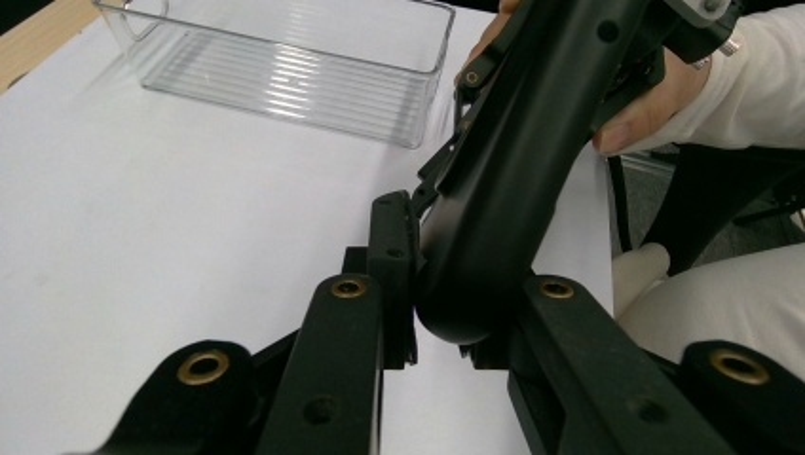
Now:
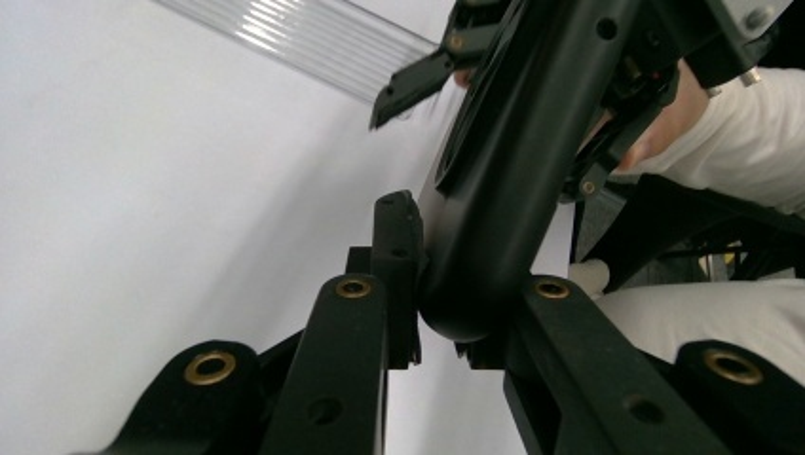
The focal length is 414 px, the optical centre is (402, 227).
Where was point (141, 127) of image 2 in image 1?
[182, 211]
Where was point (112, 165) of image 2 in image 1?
[163, 250]
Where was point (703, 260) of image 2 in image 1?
[796, 217]
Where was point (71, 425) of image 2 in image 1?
out of view
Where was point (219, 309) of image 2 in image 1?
hidden
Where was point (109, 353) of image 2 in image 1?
hidden
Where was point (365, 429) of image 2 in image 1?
on the gripper
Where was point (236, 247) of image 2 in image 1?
[278, 303]
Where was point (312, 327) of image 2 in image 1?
on the gripper
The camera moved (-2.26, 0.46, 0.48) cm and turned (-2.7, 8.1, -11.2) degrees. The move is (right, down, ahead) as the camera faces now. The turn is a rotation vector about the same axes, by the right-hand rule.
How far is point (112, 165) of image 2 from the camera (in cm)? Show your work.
Match in image 1: (163, 250)
Lens distortion: small
Corrected for the turn = (163, 250) rotated by (2.7, -8.1, 11.2) degrees = (79, 174)
Disparity in x = 79 - 112 = -33 px
Pixels from centre = 79 - 402 = -323 px
Depth = (focal length * move right - pixels from centre * move ahead) / disparity = (414 * (-2.26) - (-323) * 0.48) / (-33) = (-935.64 - (-155.04)) / (-33) = -780.6 / (-33) = 23.7 cm
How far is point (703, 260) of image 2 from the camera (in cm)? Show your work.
Match in image 1: (796, 217)
Lens distortion: small
Corrected for the turn = (796, 217) rotated by (2.7, -8.1, 11.2) degrees = (694, 263)
Disparity in x = 694 - 703 = -9 px, too small to triangulate
Depth by eye ~ 126.0 cm
